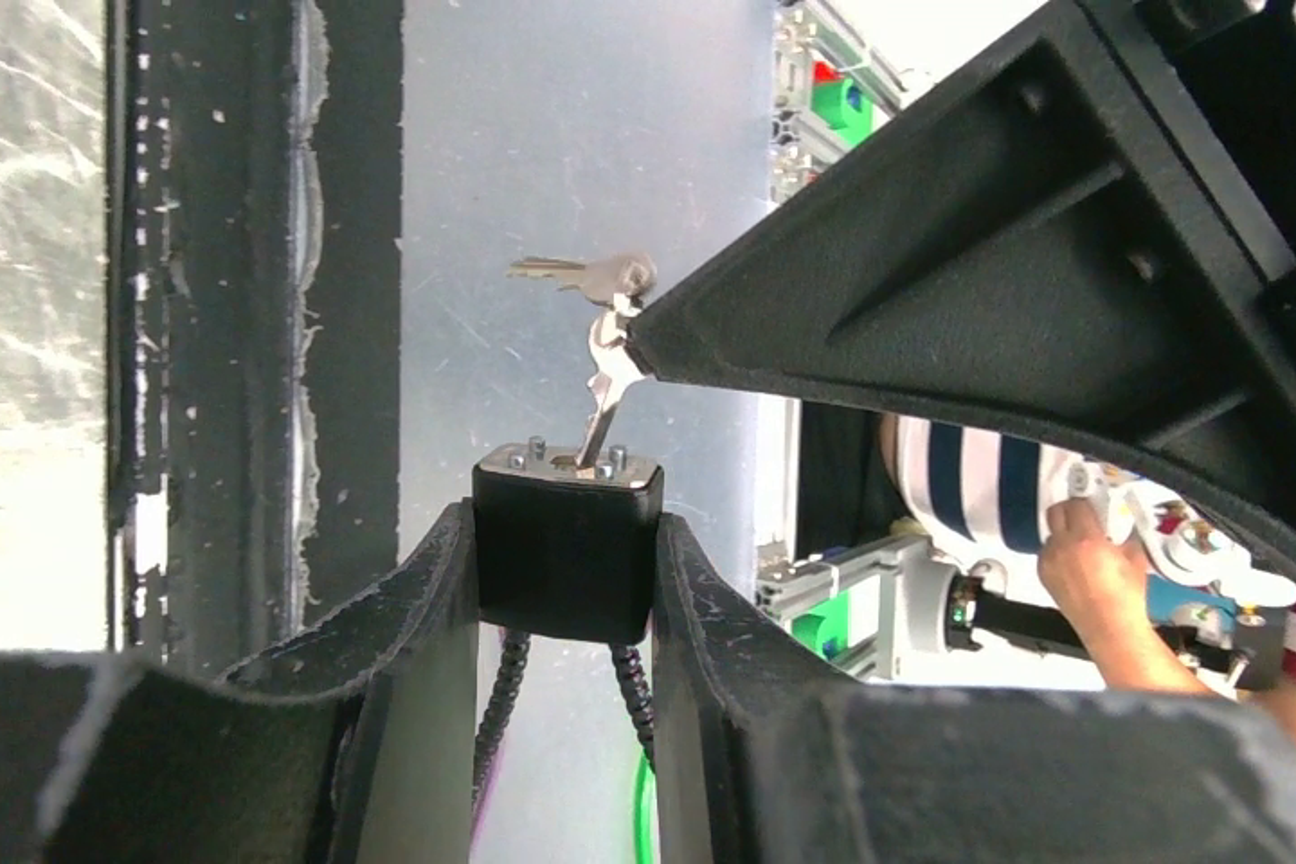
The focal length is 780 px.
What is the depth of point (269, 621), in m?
0.334
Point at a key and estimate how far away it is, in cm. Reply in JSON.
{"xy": [611, 279], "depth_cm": 14.5}
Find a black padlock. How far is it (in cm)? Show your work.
Location: (564, 517)
Edge pixels: (553, 636), (571, 450)
Span in the image = √((571 − 553)² + (636 − 450)²) = 187 px
Physical span ≈ 3.4 cm
Distance from the camera = focal length × physical span / span in the image = 780 × 3.4 / 187 = 14.2 cm
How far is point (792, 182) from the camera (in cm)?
70.2
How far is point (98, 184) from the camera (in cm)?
27.6
